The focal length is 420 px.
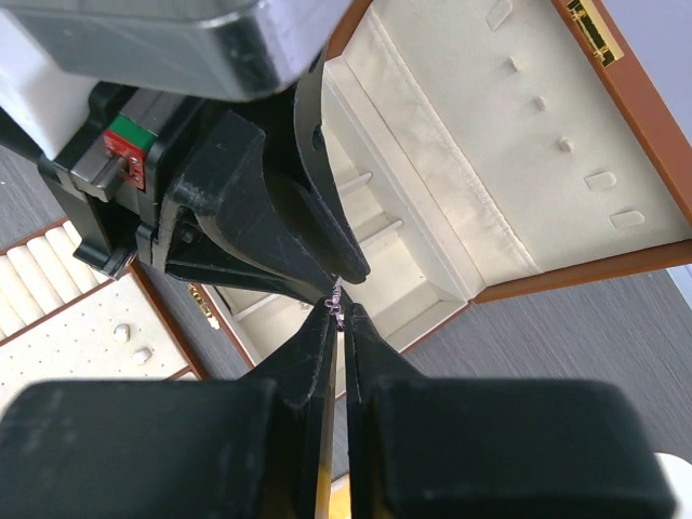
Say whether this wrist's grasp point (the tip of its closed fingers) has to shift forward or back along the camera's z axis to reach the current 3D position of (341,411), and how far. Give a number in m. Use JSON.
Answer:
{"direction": "back", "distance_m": 0.030}

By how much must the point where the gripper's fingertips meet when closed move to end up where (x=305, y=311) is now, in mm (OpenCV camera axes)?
(-34, 28, 222)

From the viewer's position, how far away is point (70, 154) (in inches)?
3.19

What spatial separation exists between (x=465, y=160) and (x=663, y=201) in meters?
0.12

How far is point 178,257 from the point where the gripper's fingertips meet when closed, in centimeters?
6.3

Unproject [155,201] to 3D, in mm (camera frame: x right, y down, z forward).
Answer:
(-43, -13, 94)

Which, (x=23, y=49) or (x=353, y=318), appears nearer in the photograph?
(x=23, y=49)

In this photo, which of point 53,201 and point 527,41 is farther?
point 53,201

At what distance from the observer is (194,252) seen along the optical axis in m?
0.16

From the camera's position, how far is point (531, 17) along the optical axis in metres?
0.21

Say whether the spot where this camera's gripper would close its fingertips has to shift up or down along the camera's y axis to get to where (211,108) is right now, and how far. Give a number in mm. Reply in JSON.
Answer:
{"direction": "up", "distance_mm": 49}

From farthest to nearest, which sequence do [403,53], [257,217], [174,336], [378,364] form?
[174,336]
[403,53]
[257,217]
[378,364]

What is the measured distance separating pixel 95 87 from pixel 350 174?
0.31 meters

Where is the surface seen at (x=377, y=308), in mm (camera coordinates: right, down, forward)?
(27, 44, 381)

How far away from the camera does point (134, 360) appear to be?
32.7 centimetres

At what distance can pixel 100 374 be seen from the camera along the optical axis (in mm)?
325

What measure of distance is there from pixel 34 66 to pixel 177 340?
304 mm

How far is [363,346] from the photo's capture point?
0.10 m

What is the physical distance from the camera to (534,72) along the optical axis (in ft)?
0.72

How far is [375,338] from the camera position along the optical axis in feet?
0.34

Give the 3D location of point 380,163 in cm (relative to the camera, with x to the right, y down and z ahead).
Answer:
(2.6, -7.5, 33.5)

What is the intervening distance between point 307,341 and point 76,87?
69 mm

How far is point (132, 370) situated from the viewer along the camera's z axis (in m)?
0.33

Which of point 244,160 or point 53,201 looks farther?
point 53,201

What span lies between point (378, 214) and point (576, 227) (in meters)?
0.17

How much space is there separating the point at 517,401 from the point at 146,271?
0.37 m

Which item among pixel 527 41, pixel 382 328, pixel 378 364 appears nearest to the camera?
pixel 378 364
